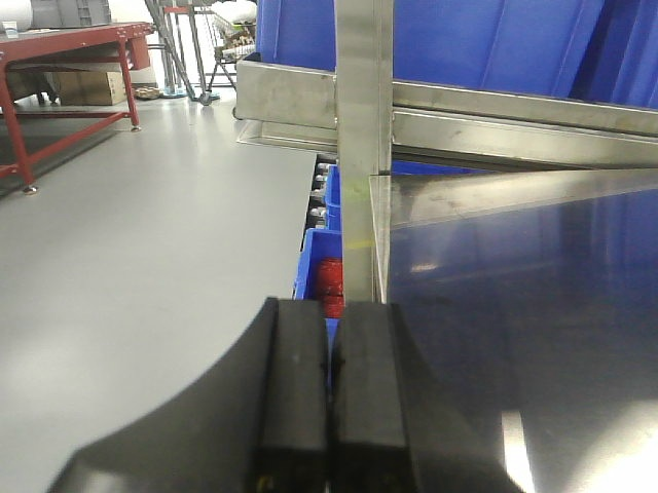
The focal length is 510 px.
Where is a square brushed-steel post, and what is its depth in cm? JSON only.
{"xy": [362, 124], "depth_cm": 59.1}
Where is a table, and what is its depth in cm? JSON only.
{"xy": [513, 309], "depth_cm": 35.7}
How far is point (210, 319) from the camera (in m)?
1.475
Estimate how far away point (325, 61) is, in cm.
68.2
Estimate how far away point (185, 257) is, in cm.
184.4
